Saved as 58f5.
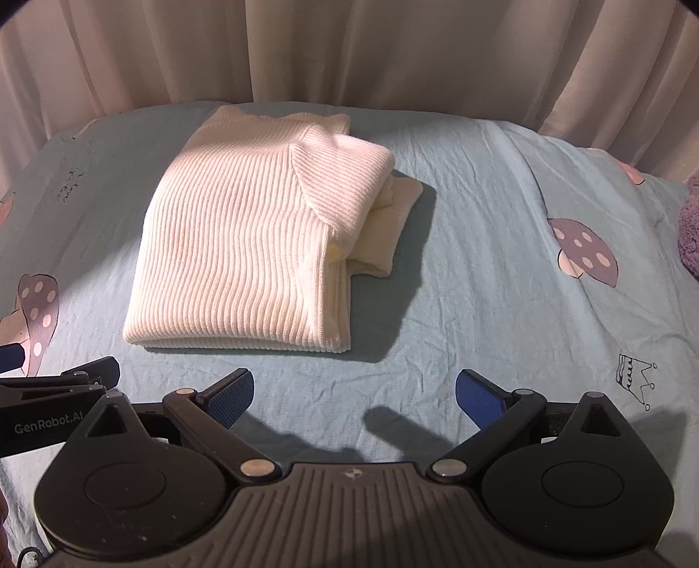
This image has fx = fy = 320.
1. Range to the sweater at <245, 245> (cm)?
21.8cm
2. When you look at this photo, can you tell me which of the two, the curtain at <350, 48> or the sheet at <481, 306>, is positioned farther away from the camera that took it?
the curtain
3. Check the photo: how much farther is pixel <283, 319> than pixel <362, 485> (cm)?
14.6cm
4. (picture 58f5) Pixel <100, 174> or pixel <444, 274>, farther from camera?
pixel <100, 174>
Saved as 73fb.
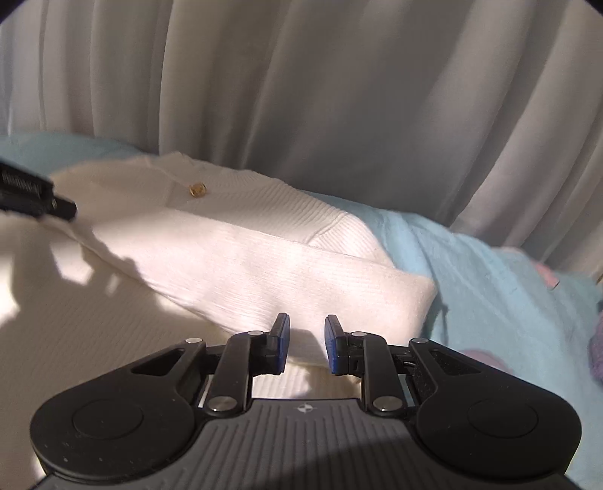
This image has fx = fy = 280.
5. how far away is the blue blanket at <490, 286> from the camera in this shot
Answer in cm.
25.6cm
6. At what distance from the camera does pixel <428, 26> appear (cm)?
23.9cm
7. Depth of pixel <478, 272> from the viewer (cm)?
26.9cm
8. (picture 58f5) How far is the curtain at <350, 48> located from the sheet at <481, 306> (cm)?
41.9cm
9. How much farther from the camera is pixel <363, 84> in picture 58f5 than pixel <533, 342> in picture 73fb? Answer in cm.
24.6cm
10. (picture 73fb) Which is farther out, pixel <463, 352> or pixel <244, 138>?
pixel <244, 138>
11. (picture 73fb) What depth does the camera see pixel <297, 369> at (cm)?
15.0cm
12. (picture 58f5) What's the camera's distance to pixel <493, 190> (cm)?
31.0cm
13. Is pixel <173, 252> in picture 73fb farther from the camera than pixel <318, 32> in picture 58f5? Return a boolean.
false
